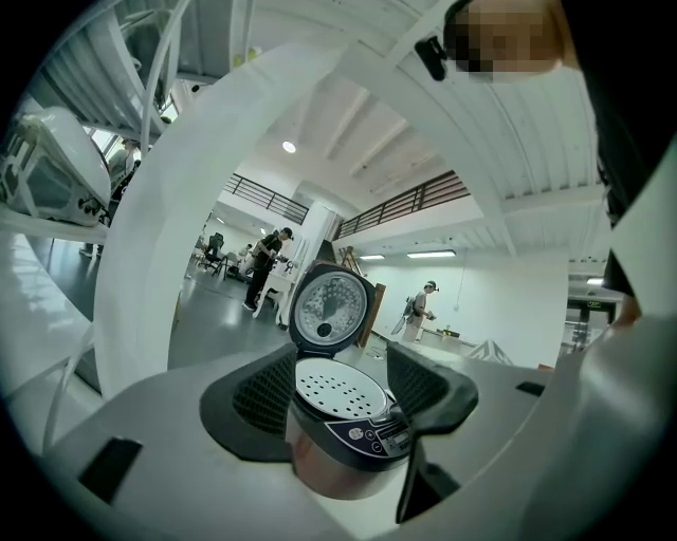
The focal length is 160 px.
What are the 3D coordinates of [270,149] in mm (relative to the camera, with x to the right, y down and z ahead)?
(-3158, -5212, 5675)

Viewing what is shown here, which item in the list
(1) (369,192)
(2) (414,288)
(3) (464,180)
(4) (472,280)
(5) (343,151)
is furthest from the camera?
(1) (369,192)

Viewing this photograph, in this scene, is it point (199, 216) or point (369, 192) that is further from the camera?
point (369, 192)

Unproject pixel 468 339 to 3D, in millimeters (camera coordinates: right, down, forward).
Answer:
(2239, 1282, 2262)

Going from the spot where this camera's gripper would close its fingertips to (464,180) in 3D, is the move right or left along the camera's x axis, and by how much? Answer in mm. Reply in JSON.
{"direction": "right", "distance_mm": 1278}

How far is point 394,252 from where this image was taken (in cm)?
469.7

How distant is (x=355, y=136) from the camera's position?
5036 mm

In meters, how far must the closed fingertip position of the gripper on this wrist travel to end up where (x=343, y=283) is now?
0.351

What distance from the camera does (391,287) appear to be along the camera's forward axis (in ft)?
14.631

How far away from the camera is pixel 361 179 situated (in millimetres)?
7079

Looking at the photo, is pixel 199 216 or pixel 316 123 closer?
pixel 199 216

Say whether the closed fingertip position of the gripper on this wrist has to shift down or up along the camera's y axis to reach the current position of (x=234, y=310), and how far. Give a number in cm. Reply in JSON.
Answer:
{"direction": "down", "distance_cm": 62.4}

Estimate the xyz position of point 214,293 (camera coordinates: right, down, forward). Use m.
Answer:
(-2.403, 0.474, 2.498)

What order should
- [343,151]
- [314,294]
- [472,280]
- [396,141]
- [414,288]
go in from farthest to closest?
[343,151] → [396,141] → [414,288] → [472,280] → [314,294]

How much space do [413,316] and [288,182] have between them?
6.891 meters

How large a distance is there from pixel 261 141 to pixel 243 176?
194.2 cm

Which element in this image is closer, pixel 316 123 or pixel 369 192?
pixel 316 123

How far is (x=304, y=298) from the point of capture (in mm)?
405

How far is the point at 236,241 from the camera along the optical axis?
571.4 cm

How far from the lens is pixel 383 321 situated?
13.853ft

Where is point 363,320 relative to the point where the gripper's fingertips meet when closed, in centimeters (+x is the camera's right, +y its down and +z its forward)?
(6.2, 12.2, 40.1)

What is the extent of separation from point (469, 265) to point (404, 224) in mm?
1601

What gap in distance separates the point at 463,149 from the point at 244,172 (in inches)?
284.74

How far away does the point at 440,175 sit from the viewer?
110.43 inches

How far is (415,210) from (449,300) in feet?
6.645

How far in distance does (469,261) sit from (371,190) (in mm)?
6170

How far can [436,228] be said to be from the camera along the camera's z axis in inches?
96.89
